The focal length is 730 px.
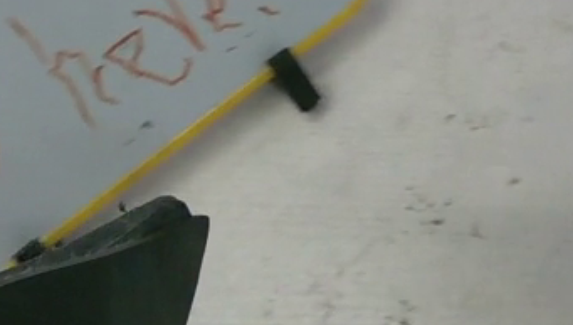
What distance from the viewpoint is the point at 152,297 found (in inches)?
4.99

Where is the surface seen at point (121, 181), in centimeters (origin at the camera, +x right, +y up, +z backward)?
(-7.5, -0.8, -36.1)

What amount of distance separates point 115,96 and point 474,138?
0.166 m

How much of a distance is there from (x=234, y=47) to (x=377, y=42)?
0.254ft

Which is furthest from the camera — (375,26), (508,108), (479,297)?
(375,26)

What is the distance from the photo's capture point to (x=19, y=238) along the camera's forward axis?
1.161ft

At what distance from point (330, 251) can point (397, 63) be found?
0.338 feet

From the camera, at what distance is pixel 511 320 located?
0.306 metres

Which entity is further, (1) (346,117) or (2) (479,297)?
(1) (346,117)

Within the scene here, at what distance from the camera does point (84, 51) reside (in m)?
0.329

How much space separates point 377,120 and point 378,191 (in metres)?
0.038

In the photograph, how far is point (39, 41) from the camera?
12.62 inches

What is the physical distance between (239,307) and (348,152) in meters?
0.088

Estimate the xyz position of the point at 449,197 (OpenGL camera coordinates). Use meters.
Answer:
(0.077, -0.017, -0.336)

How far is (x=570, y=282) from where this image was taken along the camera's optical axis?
0.999ft

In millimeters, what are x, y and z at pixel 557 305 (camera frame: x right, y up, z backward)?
(116, -62, -303)

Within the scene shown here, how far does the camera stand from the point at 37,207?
0.352 m

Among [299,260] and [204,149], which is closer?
[299,260]

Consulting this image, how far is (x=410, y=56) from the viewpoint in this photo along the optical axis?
371 millimetres

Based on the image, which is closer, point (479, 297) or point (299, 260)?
point (479, 297)

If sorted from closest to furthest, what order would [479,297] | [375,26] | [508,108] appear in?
[479,297] → [508,108] → [375,26]

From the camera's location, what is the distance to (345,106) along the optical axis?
0.371 m

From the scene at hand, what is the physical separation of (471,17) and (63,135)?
205 mm
